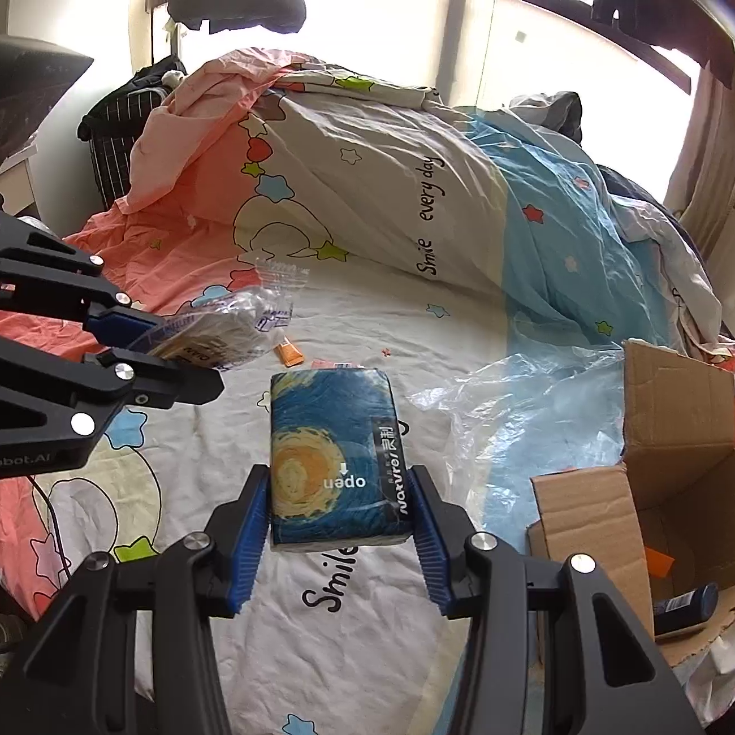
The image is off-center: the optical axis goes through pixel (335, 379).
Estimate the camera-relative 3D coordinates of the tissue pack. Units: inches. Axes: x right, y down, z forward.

(0.0, 0.8, 4.3)

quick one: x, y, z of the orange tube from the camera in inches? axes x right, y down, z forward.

(-2.3, -1.6, 16.1)

